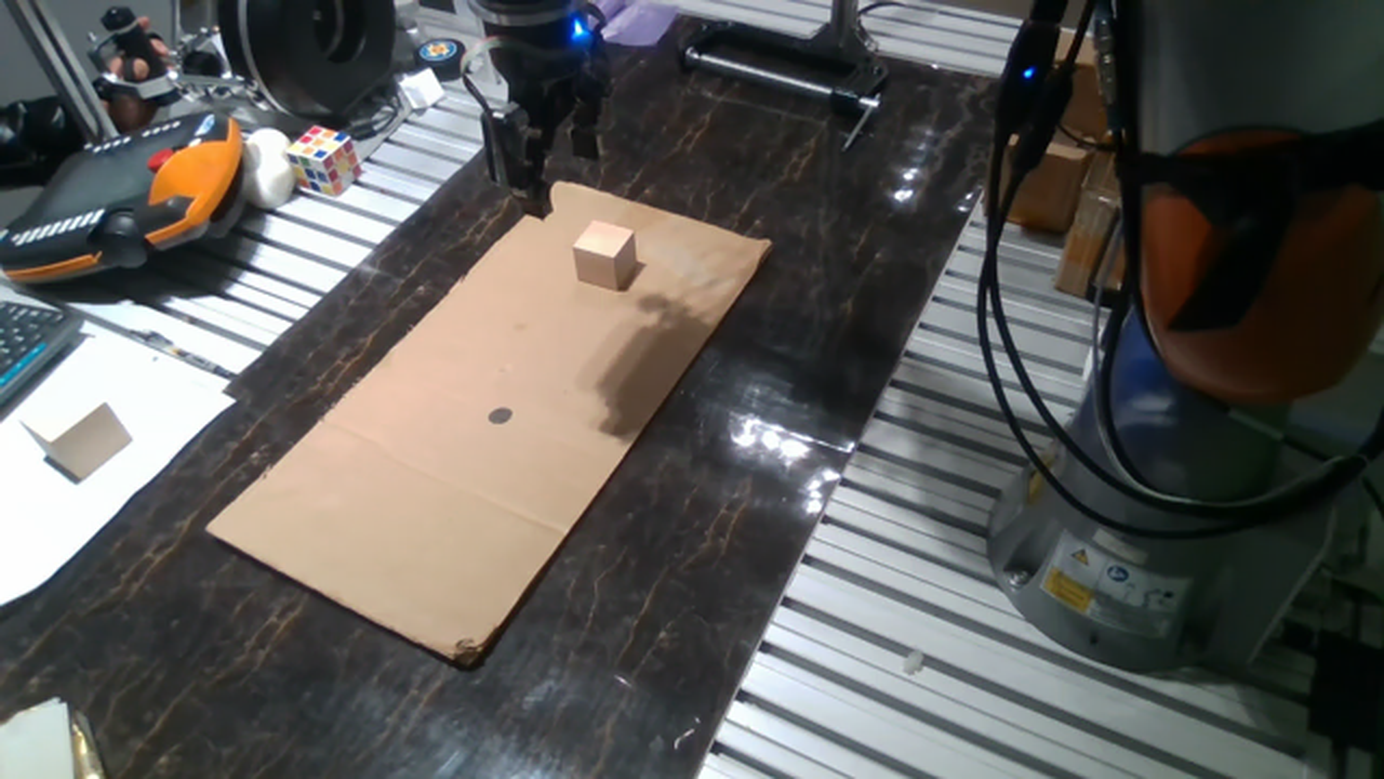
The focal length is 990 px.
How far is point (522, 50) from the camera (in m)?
0.704
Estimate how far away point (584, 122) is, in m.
0.832
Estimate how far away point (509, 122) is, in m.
0.717
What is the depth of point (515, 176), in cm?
74.5
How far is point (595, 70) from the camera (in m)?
0.810
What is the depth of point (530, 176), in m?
0.764
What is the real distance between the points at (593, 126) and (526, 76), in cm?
11.9
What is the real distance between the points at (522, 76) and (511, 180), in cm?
7.6
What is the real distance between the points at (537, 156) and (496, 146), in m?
0.039
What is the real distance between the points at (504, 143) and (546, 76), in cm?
5.7
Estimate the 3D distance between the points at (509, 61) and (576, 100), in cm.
9.7
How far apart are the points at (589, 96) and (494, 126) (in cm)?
10.4
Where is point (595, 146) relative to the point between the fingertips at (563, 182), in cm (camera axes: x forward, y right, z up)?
1.3, 2.6, 3.4
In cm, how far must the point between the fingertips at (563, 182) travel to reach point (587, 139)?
4.5
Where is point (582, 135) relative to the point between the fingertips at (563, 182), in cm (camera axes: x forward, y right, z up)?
1.1, 1.5, 4.3
